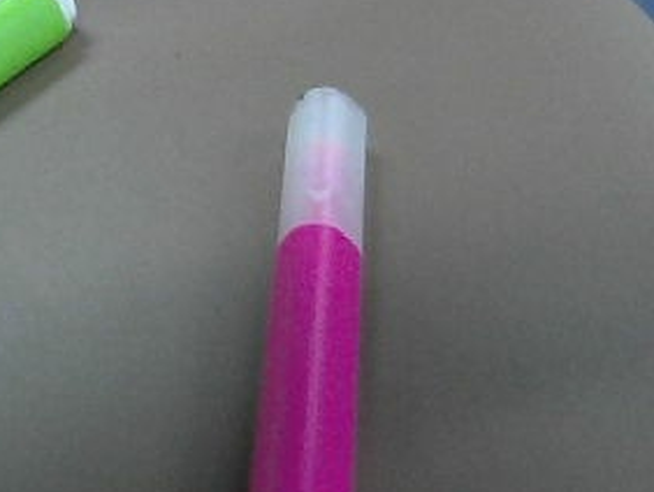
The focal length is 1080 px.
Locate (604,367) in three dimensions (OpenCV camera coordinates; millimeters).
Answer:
(46, 21, 189)

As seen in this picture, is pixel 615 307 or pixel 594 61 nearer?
pixel 615 307

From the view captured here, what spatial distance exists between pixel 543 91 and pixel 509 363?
69 mm

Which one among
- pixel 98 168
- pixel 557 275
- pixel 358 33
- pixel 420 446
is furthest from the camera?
pixel 358 33

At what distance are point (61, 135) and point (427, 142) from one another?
0.078 metres

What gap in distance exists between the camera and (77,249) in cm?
20.9

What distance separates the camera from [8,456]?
0.179m

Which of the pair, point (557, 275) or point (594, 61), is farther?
point (594, 61)

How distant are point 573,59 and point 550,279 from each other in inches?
2.38

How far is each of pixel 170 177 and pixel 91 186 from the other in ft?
0.054

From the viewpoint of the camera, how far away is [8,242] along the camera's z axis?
21.0cm

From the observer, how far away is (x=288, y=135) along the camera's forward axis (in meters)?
0.219

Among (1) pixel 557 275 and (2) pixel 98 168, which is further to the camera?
(2) pixel 98 168

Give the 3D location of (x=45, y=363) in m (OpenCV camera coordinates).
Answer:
(-0.051, 0.021, 0.191)

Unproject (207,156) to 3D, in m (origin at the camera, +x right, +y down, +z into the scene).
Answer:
(-0.025, -0.019, 0.224)

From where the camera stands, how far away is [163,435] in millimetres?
181

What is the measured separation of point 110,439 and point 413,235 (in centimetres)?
7.0

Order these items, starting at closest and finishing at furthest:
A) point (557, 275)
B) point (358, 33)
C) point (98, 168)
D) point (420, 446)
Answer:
point (420, 446) → point (557, 275) → point (98, 168) → point (358, 33)

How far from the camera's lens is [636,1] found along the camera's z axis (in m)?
0.251

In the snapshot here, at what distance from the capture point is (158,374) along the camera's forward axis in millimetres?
189

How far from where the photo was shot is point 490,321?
0.195 m

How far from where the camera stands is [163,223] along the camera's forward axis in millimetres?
213

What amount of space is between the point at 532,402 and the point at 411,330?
24 millimetres
